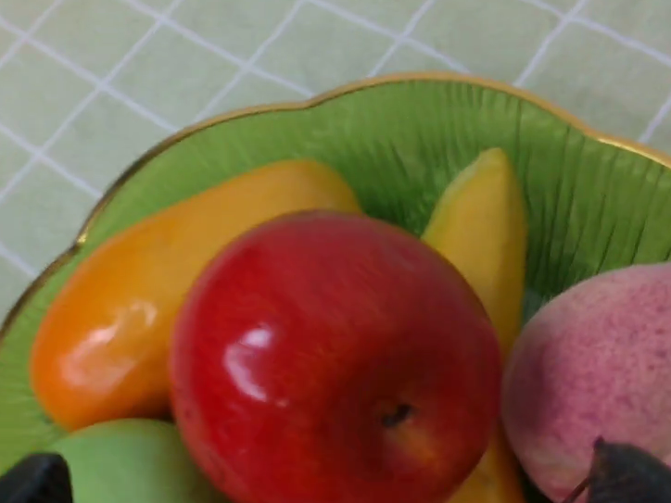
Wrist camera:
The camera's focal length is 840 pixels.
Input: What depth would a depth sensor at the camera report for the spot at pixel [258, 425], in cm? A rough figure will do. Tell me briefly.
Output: Maybe 18 cm.
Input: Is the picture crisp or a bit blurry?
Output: A bit soft and blurry
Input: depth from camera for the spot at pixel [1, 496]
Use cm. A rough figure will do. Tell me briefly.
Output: Depth: 10 cm.
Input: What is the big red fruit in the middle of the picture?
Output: Apple
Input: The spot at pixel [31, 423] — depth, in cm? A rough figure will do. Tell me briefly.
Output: The spot at pixel [31, 423] sits about 26 cm away.
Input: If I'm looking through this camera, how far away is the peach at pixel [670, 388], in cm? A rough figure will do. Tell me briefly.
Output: Close to 20 cm.
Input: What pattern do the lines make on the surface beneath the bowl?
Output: A grid of pale lines
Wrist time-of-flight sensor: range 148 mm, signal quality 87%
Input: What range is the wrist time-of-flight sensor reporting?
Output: The sensor is reporting a range of 148 mm.
